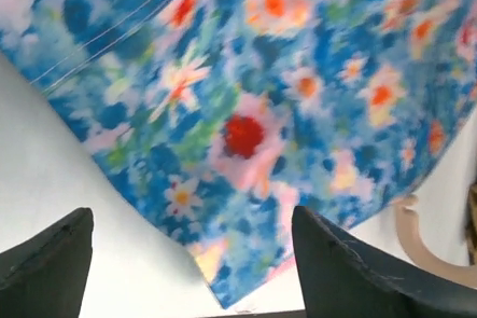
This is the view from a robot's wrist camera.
Prompt: In which direction and by how much should the end effector translate sideways to align with the fabric seen at (250,60)?
Response: Right 29 mm.

Prompt: Compute the distance along the gripper's forward axis from the finger tips to the fabric seen at (250,60).
Response: 89 mm.

